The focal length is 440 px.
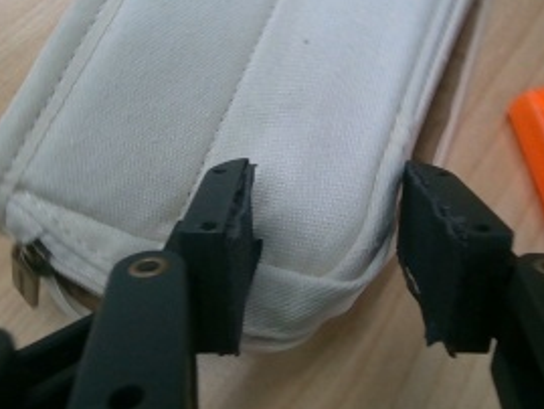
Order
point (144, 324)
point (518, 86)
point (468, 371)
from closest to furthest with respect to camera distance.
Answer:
point (144, 324), point (468, 371), point (518, 86)

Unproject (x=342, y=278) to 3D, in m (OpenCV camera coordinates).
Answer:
(0.017, 0.017, 0.102)

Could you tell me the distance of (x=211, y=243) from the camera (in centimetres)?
7.7

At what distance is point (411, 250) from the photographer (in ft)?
0.311

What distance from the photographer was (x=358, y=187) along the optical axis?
0.351 feet

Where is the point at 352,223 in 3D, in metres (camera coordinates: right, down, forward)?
(0.019, 0.005, 0.104)

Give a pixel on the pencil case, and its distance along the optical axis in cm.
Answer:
[276, 92], 12.8 cm

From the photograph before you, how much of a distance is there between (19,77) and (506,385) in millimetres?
170

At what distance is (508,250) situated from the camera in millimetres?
70

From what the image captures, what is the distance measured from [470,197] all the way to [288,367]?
69 millimetres

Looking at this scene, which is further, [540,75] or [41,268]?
[540,75]

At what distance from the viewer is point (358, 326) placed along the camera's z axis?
0.123 m

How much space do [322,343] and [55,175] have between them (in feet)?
0.283

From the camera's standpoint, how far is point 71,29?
0.140 metres

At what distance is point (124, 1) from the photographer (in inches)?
5.62

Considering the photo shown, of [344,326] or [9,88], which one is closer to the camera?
[344,326]

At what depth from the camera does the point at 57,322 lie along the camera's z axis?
119 millimetres
